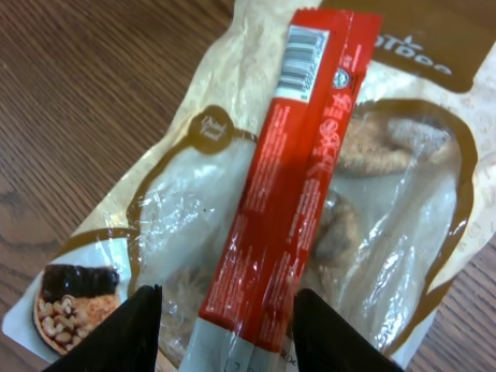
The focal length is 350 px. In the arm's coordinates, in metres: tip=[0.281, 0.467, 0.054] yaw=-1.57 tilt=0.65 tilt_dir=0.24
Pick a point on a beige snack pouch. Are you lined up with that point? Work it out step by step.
Beige snack pouch: at (464, 116)
Where the gripper would land if lowered vertically: (239, 295)
Error right in the image ≈ 0.080 m
Error up in the image ≈ 0.062 m
Image right, in the arm's axes = (cos(yaw), sin(yaw)) = (cos(-1.57), sin(-1.57)) = (0.001, -1.000)
Image up, in the arm's axes = (-sin(yaw), cos(yaw)) = (1.000, 0.001)
Move = error right · image right + error up · image up = 0.080 · (0.001, -1.000) + 0.062 · (1.000, 0.001) = (0.062, -0.080) m
New position = tip + move = (0.281, 0.467) + (0.062, -0.080) = (0.343, 0.387) m
Length of the move = √(0.062² + (-0.080)²) = 0.101 m
Lined up (within 0.02 m)? 0.101 ≥ 0.02, so no
